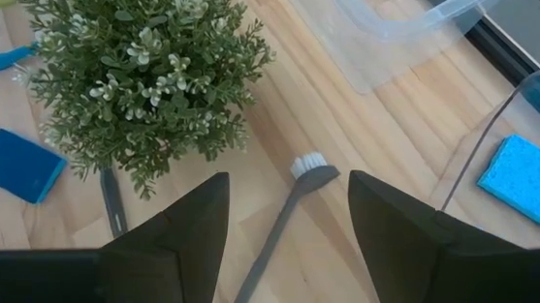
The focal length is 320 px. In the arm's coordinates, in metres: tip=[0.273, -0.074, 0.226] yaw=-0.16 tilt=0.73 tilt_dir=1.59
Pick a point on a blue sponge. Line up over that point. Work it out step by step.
Blue sponge: at (528, 177)
Spot straight below the gripper: (308, 225)
Offset right in the picture ≈ 0.214 m
Offset up in the picture ≈ 0.041 m
Picture right, in the arm's axes = (cos(yaw), sin(yaw)) = (cos(-0.16), sin(-0.16)) = (0.987, -0.159)
Picture up, in the arm's axes = (-sin(yaw), cos(yaw)) = (0.159, 0.987)
Move = offset right · picture right + offset up · picture up = 0.214 · (0.987, -0.159) + 0.041 · (0.159, 0.987) = (0.218, 0.006) m
Goal = tip + move = (0.273, -0.074) + (0.218, 0.006) = (0.491, -0.068) m
Distance to move = √(0.218² + 0.006²) = 0.218 m
Lined up before moving (within 0.02 m)? 0.218 ≥ 0.02, so no
